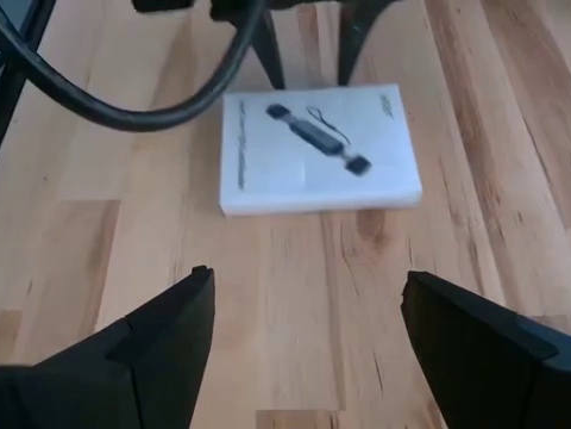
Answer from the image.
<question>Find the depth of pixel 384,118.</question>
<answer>It's 24.1cm away.</answer>
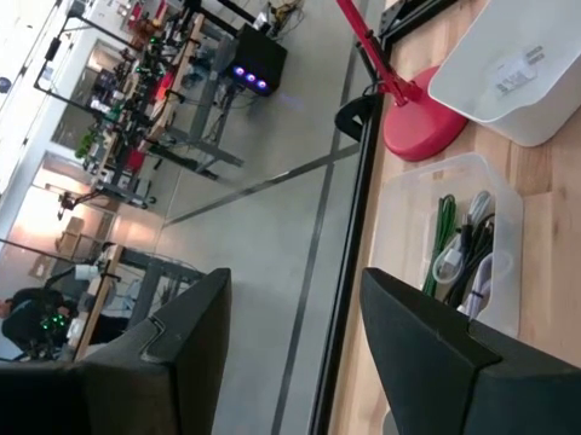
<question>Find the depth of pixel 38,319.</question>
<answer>It's 254.0cm away.</answer>
